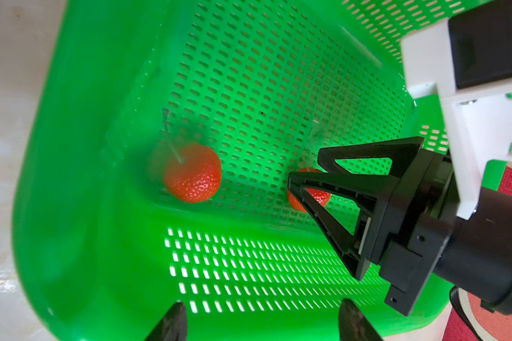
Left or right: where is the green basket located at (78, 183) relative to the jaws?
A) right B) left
B)
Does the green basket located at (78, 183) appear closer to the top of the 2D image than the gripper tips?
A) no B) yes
B)
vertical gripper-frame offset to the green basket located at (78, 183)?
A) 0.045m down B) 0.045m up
B)
